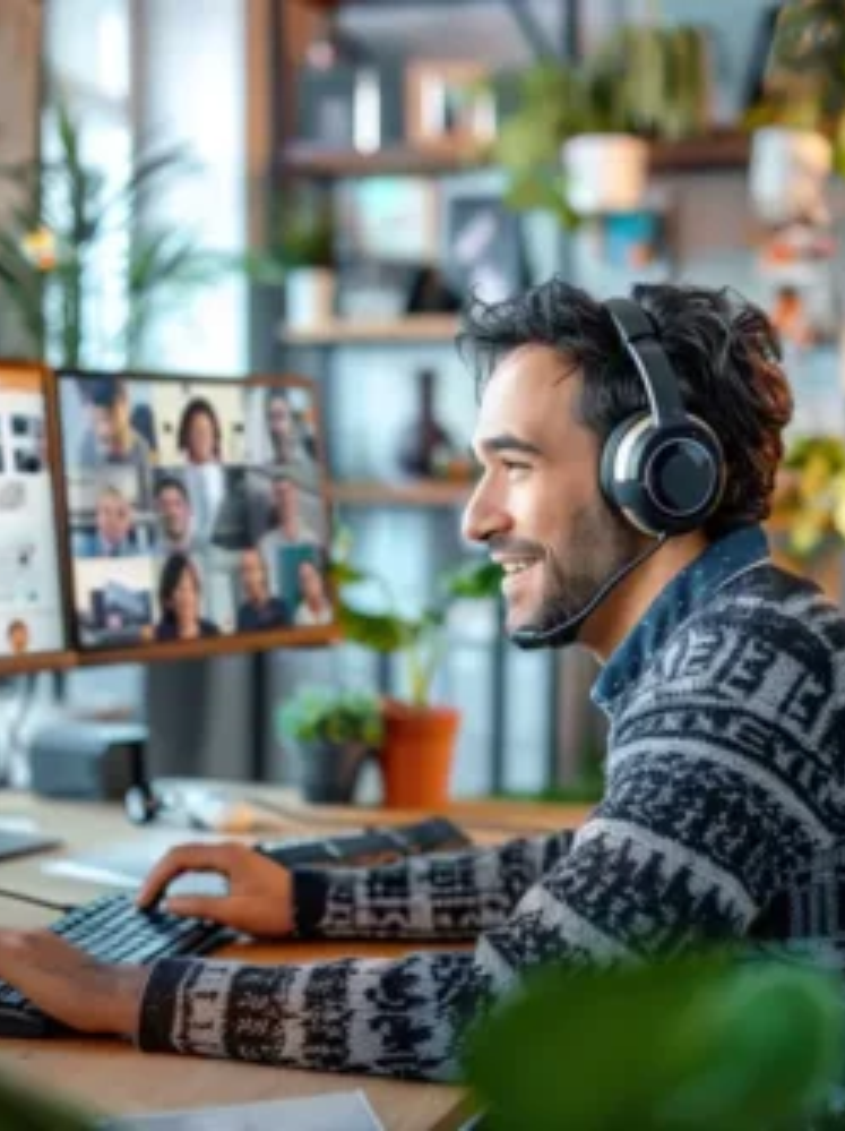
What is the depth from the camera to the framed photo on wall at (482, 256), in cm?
419.9
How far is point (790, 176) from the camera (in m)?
3.559
